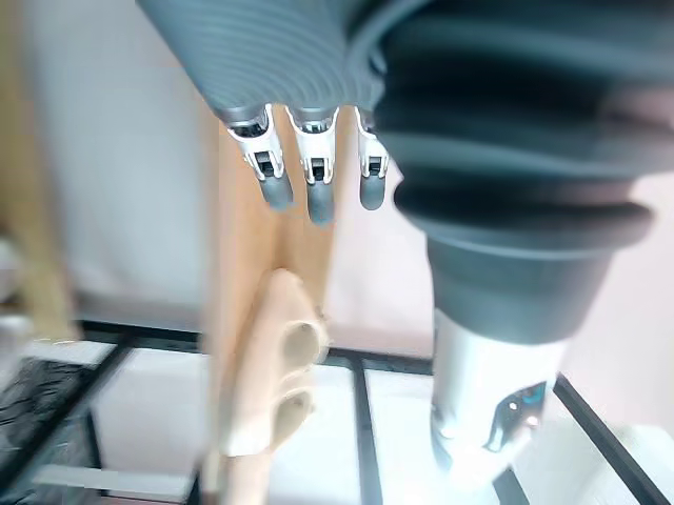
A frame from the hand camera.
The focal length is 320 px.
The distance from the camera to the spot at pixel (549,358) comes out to 65 millimetres.
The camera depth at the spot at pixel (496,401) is 72 millimetres.
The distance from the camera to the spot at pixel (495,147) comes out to 46 millimetres.
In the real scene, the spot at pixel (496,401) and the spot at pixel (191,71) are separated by 94 millimetres, point to point.
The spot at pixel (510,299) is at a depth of 59 millimetres.
